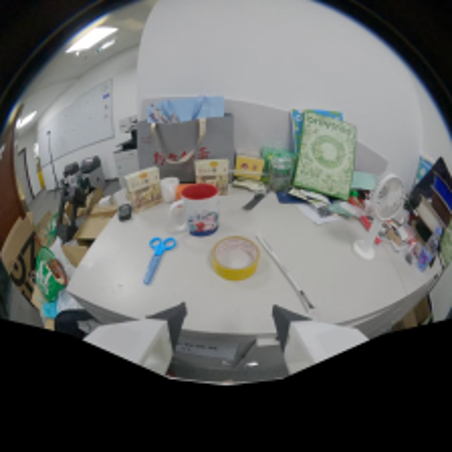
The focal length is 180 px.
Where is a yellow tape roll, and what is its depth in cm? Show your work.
Position in the image: (235, 257)
Endpoints: (212, 258), (257, 258)
Size in pixels = 257 - 212 = 45 px
Physical size ~ 8.5 cm
Depth = focal length * physical size / size in pixels = 180 * 8.5 / 45 = 34.0 cm
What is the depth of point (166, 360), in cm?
8.1
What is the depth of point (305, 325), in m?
0.085
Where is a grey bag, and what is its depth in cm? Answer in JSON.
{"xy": [188, 148], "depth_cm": 49.0}
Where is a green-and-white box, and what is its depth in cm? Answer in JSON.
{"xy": [325, 154], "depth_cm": 48.4}
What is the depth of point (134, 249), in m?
0.356
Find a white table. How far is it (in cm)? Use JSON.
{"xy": [333, 273], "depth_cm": 30.1}
